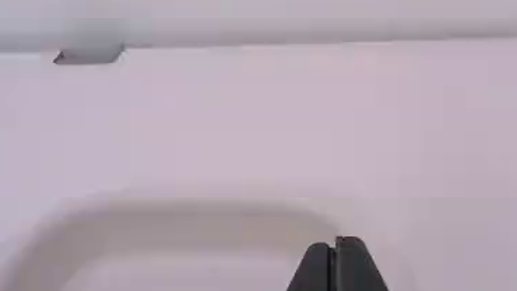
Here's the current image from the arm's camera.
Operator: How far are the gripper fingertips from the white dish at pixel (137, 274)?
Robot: Close to 27.5 cm.
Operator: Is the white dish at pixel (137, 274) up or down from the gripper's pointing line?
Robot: The gripper should go down.
